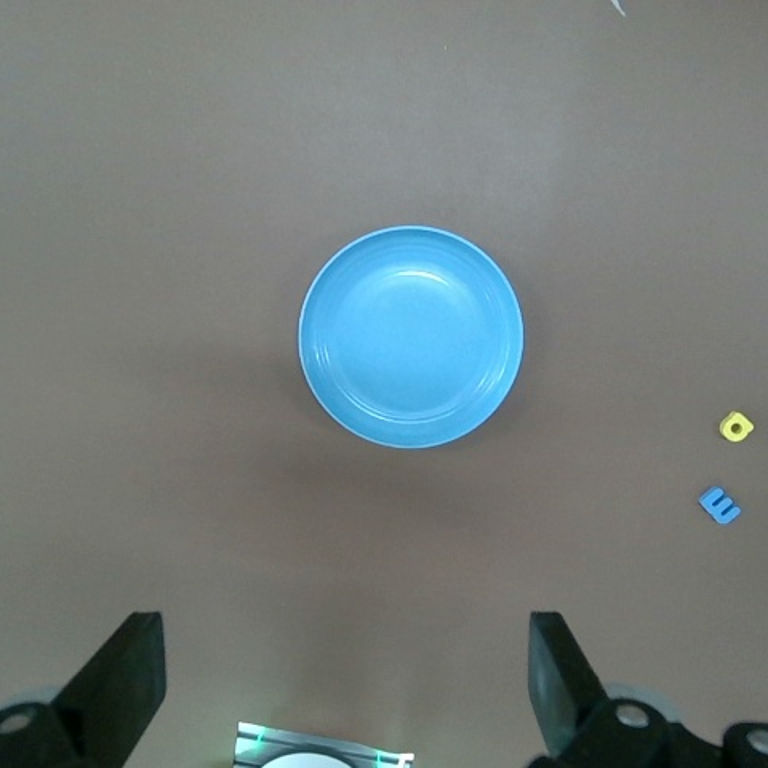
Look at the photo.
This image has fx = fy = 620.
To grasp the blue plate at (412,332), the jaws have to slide right.
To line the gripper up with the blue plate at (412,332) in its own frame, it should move 0.032 m right and 0.080 m up.
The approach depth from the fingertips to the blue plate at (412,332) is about 0.405 m.
